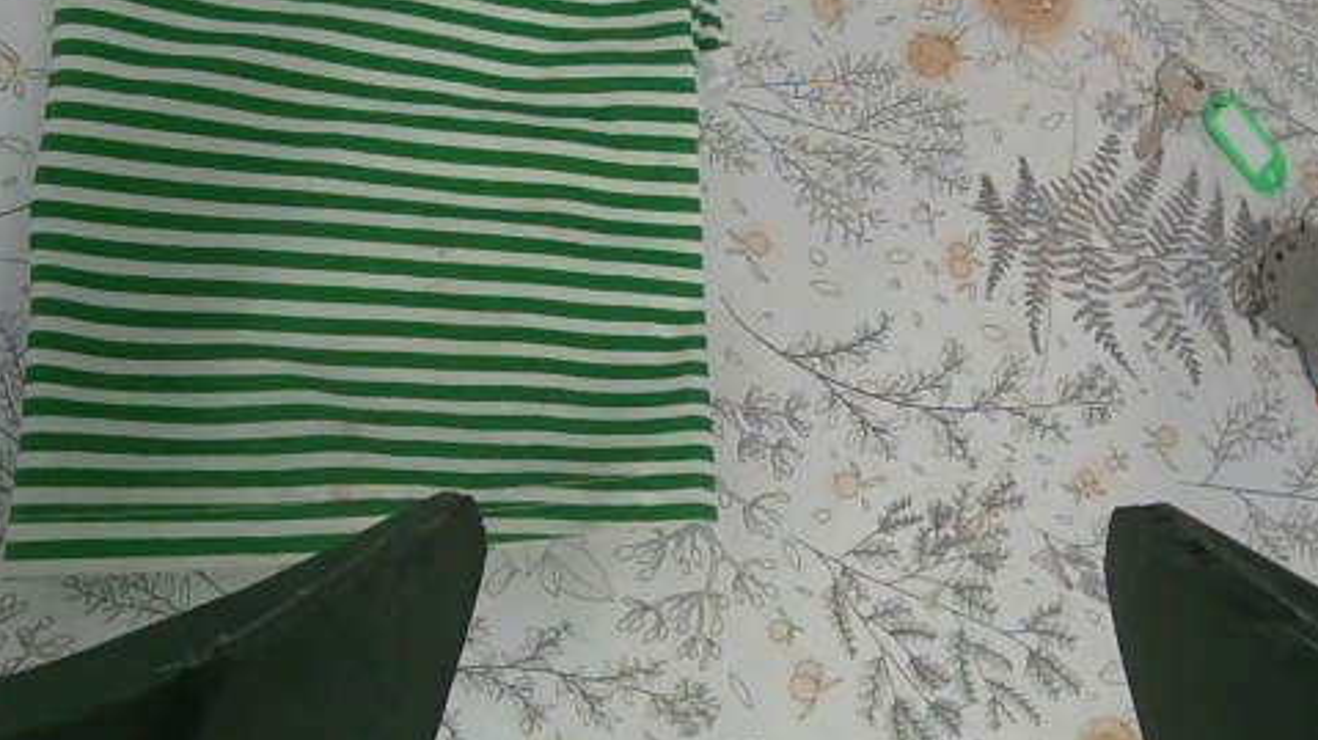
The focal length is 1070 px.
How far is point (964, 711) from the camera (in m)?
0.373
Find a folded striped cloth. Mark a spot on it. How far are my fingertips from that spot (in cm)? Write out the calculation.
Where the fingertips would meet: pixel (788, 523), depth ≈ 14.9 cm
Folded striped cloth: pixel (372, 158), depth ≈ 32.9 cm
Forward = object depth - fingertip depth = 32.9 - 14.9 = 18.0 cm
Right of the fingertips ≈ -13.3 cm
Down from the fingertips ≈ -9.0 cm
Total distance = √(forward² + right² + down²) = √(18.0² + (-13.3)² + (-9.0)²) = 24.1 cm
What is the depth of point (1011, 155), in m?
0.414
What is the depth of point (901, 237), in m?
0.394
